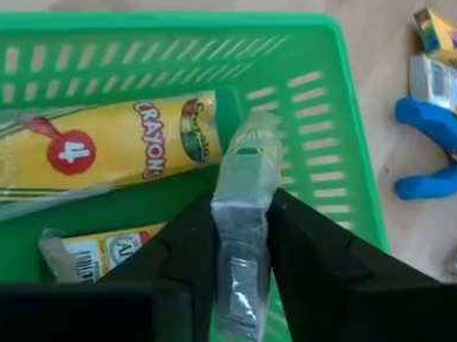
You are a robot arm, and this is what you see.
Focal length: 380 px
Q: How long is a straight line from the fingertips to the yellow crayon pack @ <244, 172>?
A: 1.9 cm from the fingertips.
